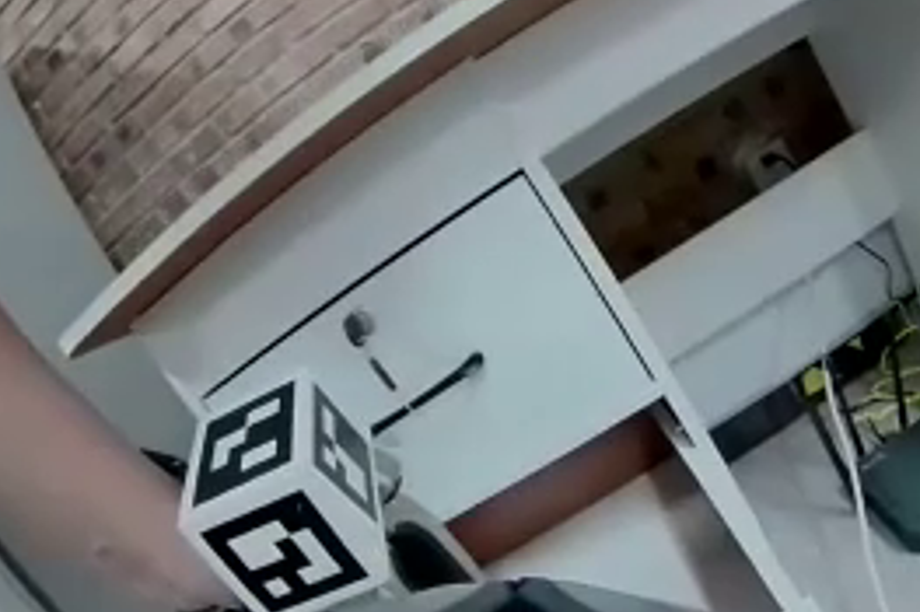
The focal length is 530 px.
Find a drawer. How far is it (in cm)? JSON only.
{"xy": [498, 281], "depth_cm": 35.3}
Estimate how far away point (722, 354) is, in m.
0.874
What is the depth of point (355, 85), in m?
0.258
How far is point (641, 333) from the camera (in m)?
0.366
